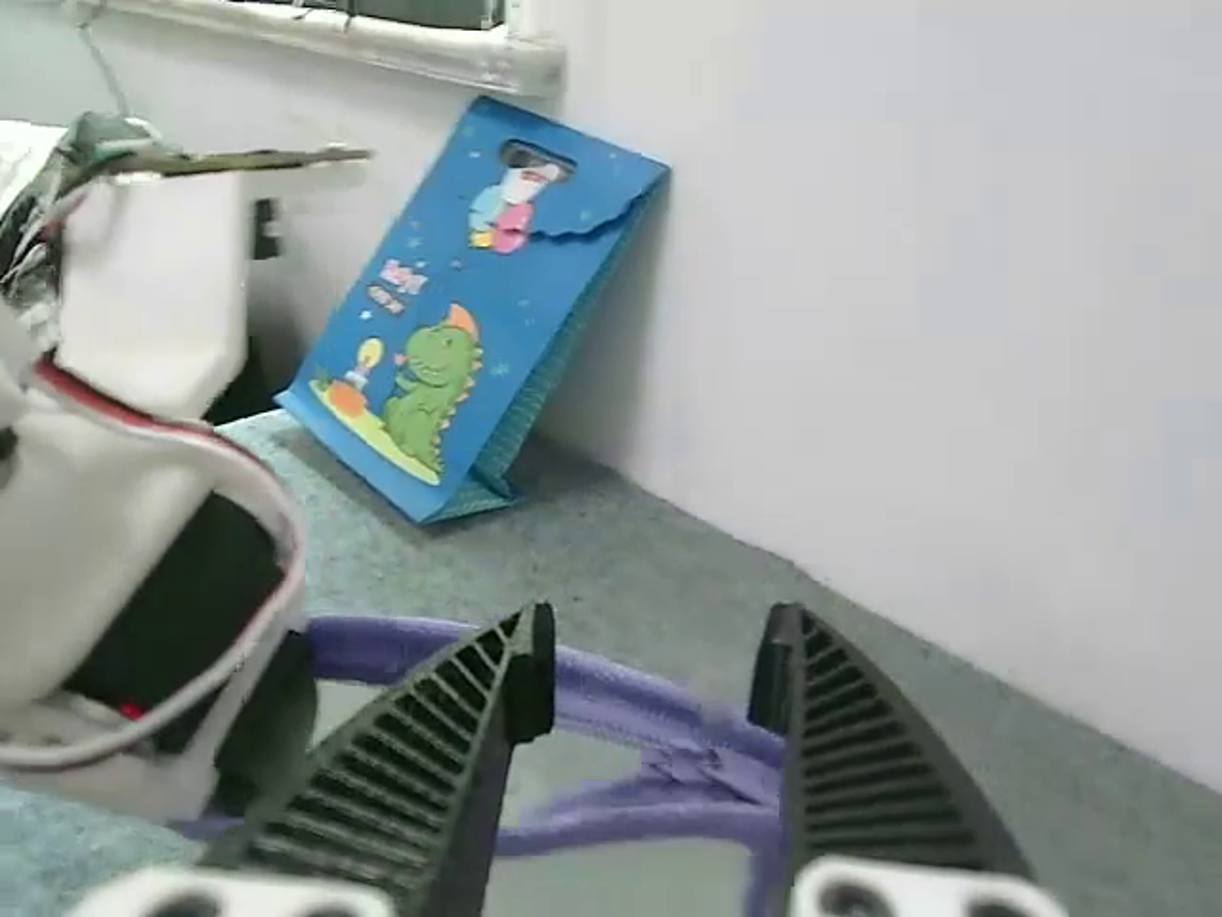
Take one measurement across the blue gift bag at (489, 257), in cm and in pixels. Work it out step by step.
Physical span ≈ 28.7 cm
Endpoints: (374, 488), (557, 122)
Span in the image = sqrt((557 - 374)^2 + (488 - 122)^2) = 409 px
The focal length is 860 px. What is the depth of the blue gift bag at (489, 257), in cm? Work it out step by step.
Distance from the camera = focal length * physical span / span in the image = 860 * 28.7 / 409 = 60.3 cm
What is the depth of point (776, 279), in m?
0.51
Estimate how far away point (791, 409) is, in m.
0.52
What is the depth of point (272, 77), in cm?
89.8
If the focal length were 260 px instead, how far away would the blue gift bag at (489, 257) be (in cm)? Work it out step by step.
Distance from the camera = focal length * physical span / span in the image = 260 * 28.7 / 409 = 18.2 cm
